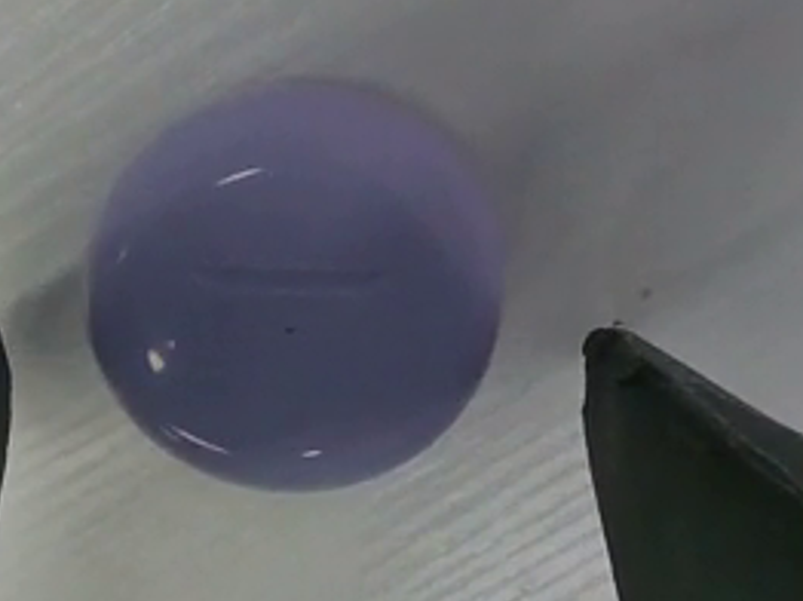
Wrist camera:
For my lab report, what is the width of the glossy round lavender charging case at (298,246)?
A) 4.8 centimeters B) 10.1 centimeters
A)
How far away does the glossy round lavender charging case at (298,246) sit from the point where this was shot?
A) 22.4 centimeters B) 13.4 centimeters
B)
